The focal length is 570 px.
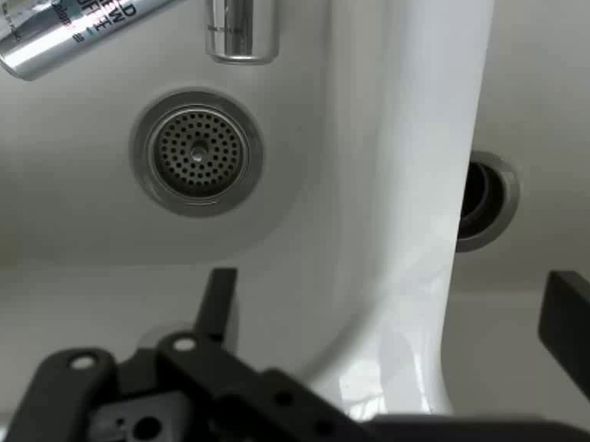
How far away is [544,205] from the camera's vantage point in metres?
0.61

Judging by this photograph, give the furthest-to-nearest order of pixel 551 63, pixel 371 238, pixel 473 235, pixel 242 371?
1. pixel 473 235
2. pixel 551 63
3. pixel 371 238
4. pixel 242 371

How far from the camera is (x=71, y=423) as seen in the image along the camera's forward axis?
9.0 cm

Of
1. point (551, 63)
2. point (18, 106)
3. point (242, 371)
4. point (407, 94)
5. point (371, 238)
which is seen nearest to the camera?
point (242, 371)

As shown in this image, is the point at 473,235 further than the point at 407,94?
Yes

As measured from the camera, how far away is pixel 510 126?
1.881ft

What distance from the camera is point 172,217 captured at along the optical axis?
525mm

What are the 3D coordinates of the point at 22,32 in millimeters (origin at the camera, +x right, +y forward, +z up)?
(-205, 424, 142)

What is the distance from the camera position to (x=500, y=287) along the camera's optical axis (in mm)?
641

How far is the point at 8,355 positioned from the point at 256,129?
27.1cm

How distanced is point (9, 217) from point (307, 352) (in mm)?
301

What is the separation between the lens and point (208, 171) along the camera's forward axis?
20.33 inches

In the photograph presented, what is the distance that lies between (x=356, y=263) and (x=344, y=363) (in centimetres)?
6.4

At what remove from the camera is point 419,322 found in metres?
0.35

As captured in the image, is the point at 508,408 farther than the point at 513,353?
No

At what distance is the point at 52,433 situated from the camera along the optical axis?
8.8 centimetres

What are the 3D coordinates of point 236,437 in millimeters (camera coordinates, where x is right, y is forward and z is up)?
(-10, 92, -36)

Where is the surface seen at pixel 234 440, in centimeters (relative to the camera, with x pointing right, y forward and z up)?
(-1.0, 9.3, -3.7)

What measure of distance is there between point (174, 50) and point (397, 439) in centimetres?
44.0

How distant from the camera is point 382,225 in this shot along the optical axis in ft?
1.09

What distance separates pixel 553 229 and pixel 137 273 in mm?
439

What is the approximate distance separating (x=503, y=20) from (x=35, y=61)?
406mm
